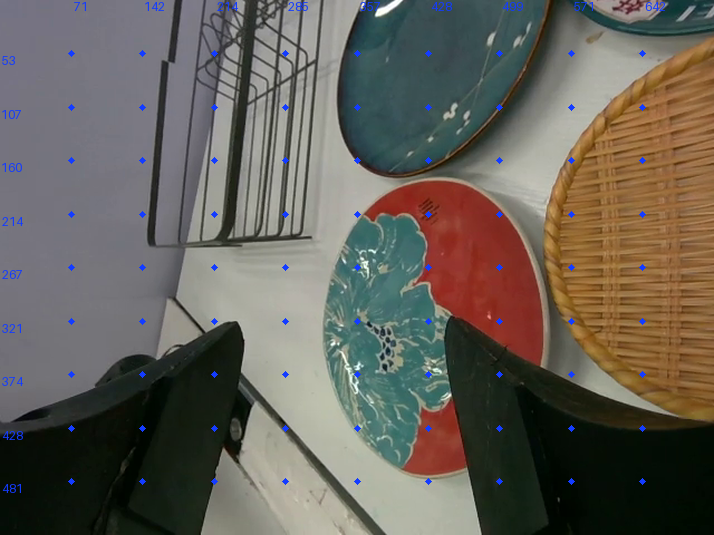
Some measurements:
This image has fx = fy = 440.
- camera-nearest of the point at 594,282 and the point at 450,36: the point at 594,282
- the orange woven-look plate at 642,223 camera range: 8.9 in
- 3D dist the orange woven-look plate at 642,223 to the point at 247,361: 18.8 in
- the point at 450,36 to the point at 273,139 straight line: 11.1 in
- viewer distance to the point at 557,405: 3.0 in
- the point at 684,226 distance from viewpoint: 8.3 in
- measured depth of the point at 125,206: 29.4 in
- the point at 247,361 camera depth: 22.7 in
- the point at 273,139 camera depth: 22.2 in
